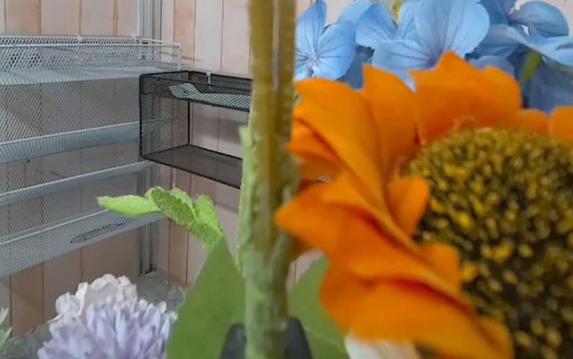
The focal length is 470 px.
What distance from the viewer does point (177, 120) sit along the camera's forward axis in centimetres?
81.9

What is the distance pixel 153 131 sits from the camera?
78.1 cm

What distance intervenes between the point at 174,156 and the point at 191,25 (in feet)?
0.79

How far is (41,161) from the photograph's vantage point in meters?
0.71

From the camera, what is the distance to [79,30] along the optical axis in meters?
0.78

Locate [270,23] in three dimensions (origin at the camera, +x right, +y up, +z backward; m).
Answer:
(-0.002, 0.022, -0.065)

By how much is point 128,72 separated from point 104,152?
0.15m

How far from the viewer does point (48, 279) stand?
0.85 meters

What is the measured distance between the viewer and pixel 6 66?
0.62 metres

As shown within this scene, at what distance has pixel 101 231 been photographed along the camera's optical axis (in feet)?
2.58

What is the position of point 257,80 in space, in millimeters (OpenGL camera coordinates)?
(-5, 15, -70)

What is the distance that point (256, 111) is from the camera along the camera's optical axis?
0.07m

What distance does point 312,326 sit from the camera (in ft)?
0.39

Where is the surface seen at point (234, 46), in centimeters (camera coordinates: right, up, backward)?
(-9.6, 22.4, -79.3)
